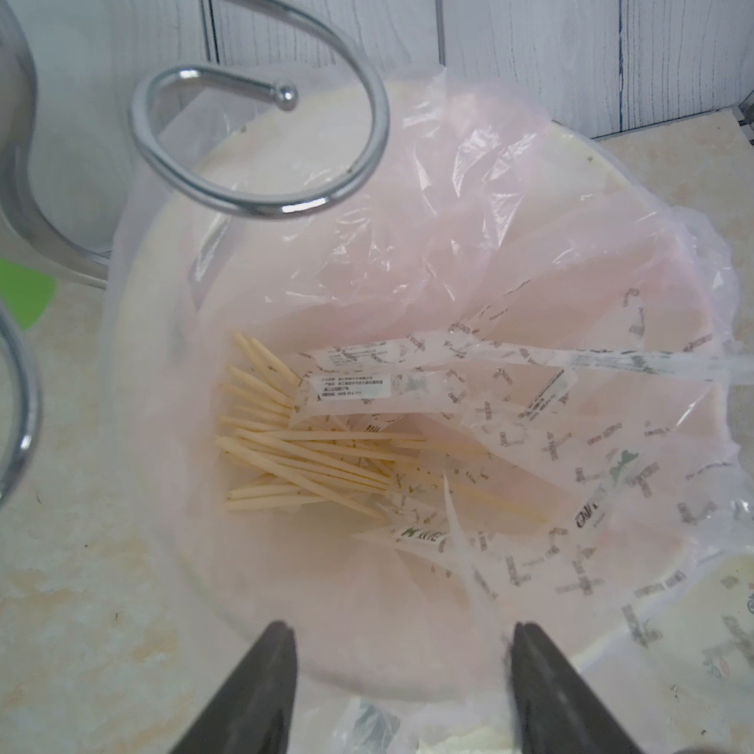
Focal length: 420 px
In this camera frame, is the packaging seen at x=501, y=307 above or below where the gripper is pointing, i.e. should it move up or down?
up
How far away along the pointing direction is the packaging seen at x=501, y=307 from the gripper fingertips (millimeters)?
128 mm
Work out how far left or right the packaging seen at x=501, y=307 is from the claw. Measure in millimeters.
right 50 mm
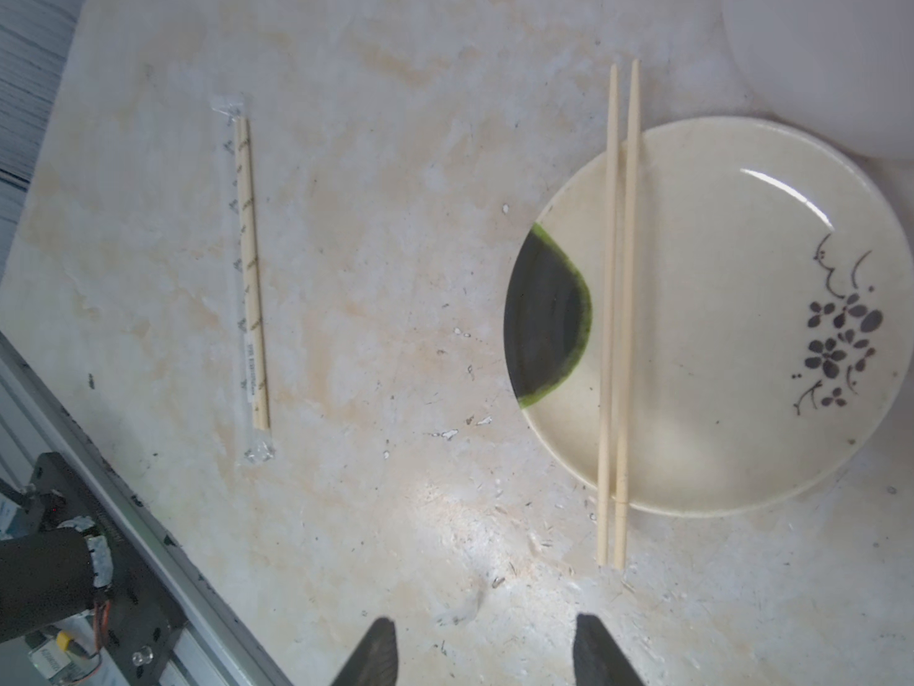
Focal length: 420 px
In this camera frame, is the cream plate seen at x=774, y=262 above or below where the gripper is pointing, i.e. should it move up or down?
up
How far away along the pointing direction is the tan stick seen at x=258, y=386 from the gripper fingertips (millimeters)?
179 mm
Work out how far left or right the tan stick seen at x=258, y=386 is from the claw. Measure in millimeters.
left 152 mm
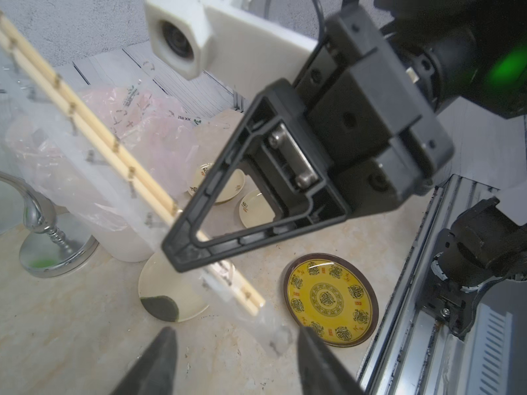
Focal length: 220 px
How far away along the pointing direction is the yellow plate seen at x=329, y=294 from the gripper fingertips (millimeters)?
213 mm
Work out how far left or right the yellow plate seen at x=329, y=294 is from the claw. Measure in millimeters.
right 169 mm
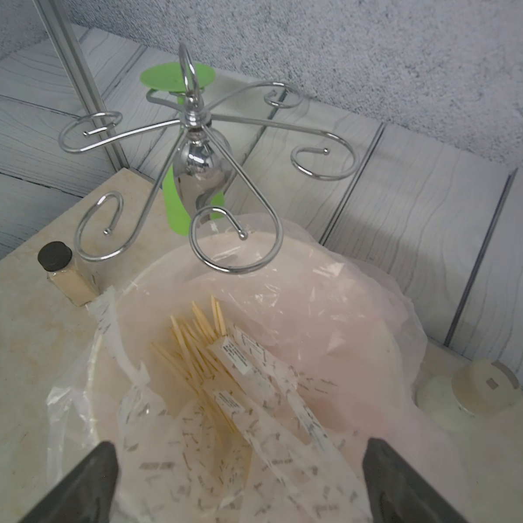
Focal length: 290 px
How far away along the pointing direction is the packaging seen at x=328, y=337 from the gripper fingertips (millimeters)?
110 mm
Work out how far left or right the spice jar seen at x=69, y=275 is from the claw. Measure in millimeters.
left 253 mm
